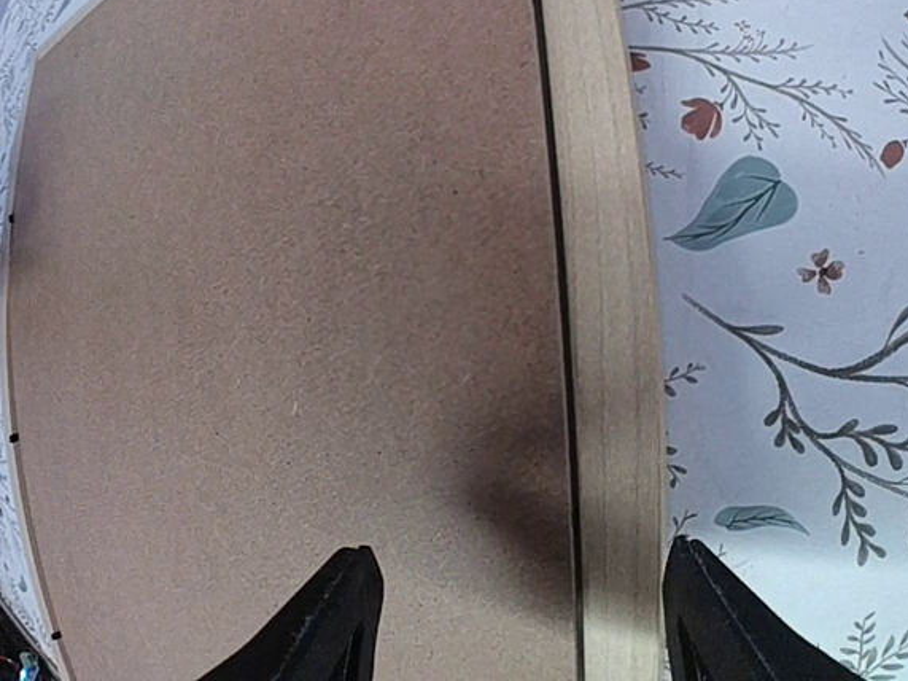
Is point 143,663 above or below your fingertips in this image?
below
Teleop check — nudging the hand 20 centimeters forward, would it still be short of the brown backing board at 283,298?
no
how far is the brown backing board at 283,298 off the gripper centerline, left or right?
left by 6.4 centimeters
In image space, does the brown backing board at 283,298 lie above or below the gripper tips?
above
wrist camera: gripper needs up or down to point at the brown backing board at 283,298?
up
